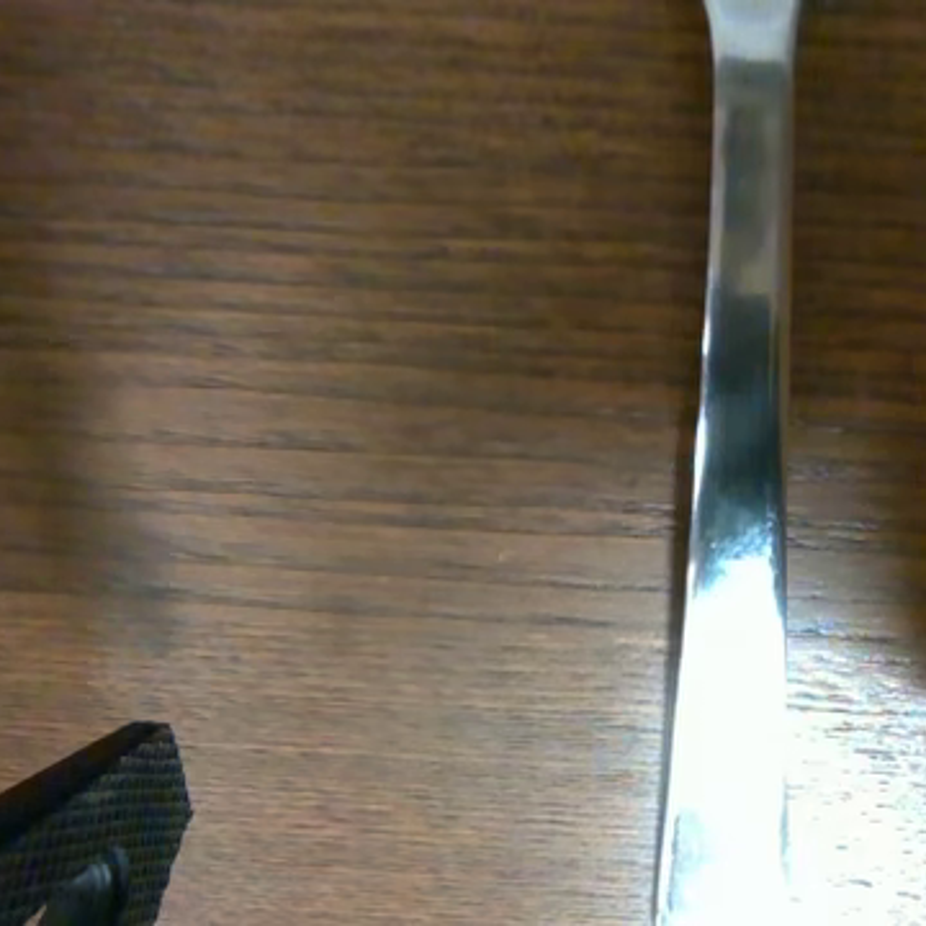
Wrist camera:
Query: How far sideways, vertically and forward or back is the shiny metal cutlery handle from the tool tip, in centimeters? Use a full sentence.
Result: Using the gripper's own axes, the move from the fingertips to the shiny metal cutlery handle is 2.0 centimeters right, 2.5 centimeters down and 0.7 centimeters forward.
